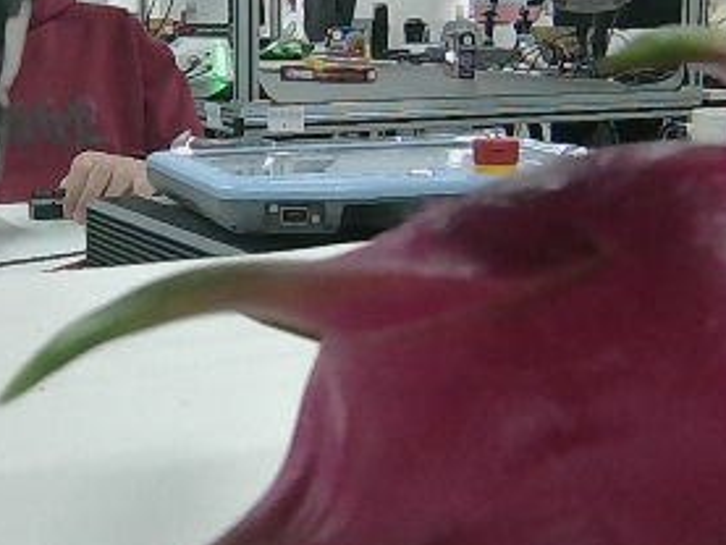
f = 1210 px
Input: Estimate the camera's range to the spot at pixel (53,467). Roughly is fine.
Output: 31 centimetres.
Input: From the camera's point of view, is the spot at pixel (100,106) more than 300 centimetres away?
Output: Nope.
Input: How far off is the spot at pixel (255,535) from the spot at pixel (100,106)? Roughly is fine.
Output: 130 centimetres.
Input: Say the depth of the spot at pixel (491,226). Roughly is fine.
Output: 15 centimetres.
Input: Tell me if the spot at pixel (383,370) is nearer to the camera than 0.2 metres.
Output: Yep.
